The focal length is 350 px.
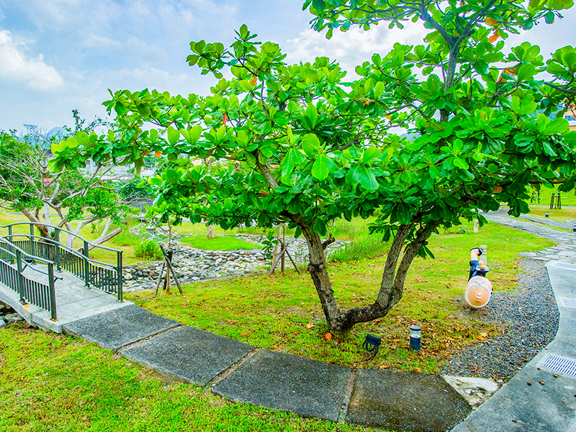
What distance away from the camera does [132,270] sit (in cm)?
967

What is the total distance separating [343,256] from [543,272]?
4.89 m

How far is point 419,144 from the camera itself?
282 cm

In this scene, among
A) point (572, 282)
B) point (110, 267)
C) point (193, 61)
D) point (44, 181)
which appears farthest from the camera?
point (44, 181)

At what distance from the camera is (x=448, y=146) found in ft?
9.19

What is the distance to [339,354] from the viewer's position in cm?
427

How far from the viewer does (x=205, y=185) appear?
3.64m

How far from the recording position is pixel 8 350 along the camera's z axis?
414 centimetres

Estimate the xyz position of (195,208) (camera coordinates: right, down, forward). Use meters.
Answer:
(-1.35, -0.11, 4.93)

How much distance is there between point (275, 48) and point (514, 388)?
13.6ft

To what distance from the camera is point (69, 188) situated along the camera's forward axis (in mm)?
10774

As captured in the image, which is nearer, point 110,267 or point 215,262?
point 110,267

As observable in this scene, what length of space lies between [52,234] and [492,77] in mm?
11659

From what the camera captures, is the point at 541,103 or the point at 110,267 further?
the point at 110,267

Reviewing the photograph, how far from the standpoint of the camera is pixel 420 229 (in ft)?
14.5

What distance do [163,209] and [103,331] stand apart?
1886 mm

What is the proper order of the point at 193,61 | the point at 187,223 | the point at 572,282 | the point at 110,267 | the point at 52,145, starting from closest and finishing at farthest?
the point at 52,145
the point at 193,61
the point at 110,267
the point at 572,282
the point at 187,223

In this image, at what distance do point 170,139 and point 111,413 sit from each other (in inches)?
97.0

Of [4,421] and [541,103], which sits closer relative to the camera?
[4,421]

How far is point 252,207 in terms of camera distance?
149 inches

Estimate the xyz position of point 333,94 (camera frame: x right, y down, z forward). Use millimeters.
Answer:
(478, -1317, 3829)

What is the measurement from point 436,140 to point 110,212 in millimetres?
10024

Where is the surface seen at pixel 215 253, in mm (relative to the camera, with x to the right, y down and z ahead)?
(-2754, 1417, 12690)
